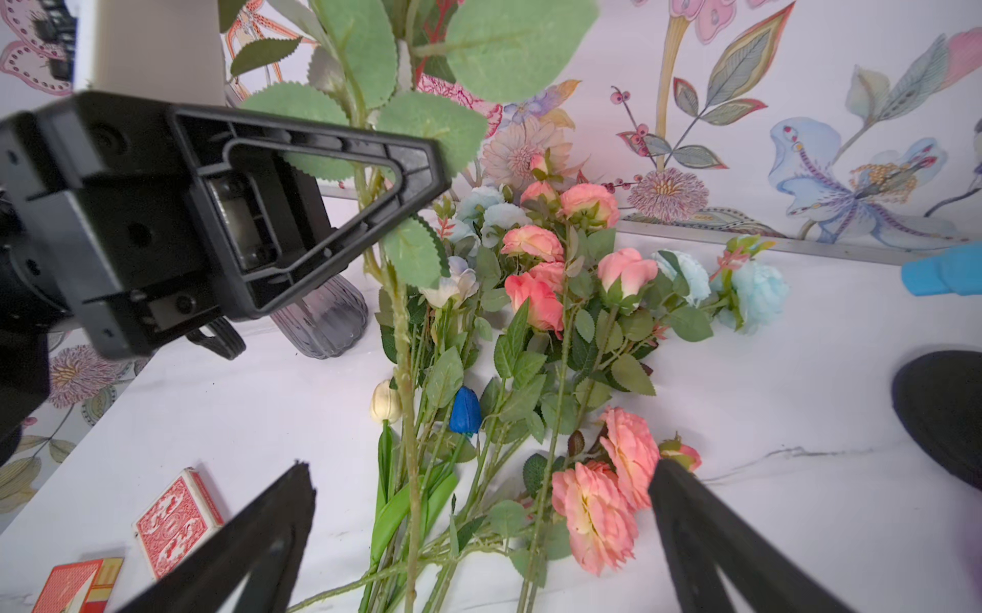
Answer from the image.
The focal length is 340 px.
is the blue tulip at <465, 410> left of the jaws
yes
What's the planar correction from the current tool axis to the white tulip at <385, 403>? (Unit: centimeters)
It's 10.4cm to the left and 17.6cm down in the gripper's frame.
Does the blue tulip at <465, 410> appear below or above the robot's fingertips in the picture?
The blue tulip at <465, 410> appears above the robot's fingertips in the picture.
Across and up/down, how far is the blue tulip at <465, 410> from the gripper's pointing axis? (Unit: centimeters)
The alignment correction needed for the blue tulip at <465, 410> in the tool frame is 1.6cm to the left and 16.4cm down.
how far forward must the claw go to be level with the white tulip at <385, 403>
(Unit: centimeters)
Approximately 21.9cm.
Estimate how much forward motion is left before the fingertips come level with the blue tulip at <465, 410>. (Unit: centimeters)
19.6cm or so.
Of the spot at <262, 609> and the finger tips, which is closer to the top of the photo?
The finger tips are nearer the top of the photo than the spot at <262, 609>.
